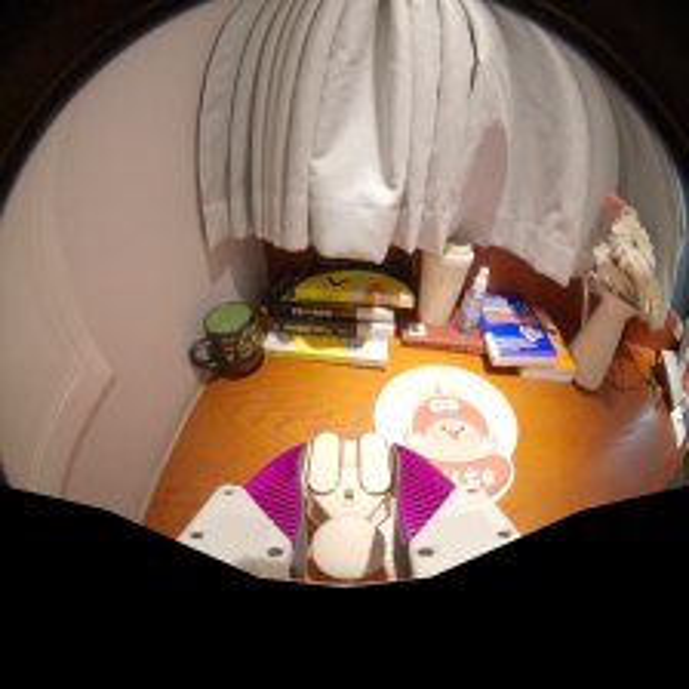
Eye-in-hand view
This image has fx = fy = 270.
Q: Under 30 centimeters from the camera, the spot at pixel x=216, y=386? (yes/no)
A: No
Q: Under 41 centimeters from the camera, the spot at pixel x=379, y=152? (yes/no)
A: Yes
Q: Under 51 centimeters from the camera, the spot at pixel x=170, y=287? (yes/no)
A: Yes
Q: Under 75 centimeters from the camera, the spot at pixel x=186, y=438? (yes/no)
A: Yes
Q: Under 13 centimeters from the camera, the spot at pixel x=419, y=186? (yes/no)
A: No
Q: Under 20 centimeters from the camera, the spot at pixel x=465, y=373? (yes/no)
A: No
